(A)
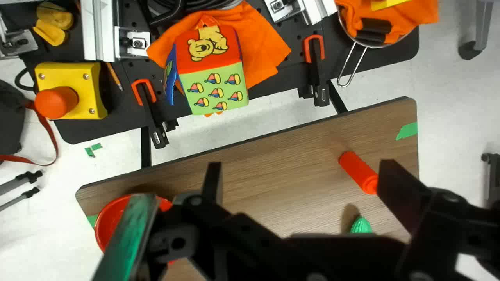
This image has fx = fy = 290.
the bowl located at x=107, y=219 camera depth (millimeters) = 494
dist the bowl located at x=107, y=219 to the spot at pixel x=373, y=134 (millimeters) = 495
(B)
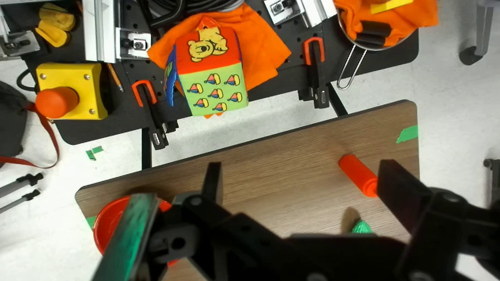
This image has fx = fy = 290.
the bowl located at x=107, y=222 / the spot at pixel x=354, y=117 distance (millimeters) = 467
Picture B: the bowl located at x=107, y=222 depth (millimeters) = 493
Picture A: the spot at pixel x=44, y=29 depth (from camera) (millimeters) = 387
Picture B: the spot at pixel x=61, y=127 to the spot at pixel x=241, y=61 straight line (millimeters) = 320
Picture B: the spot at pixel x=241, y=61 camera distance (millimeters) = 349
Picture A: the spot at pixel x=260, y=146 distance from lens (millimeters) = 512
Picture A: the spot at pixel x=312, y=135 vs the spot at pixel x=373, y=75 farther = spot at pixel x=373, y=75
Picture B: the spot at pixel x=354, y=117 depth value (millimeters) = 510
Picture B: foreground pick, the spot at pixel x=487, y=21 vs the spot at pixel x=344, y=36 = spot at pixel x=344, y=36
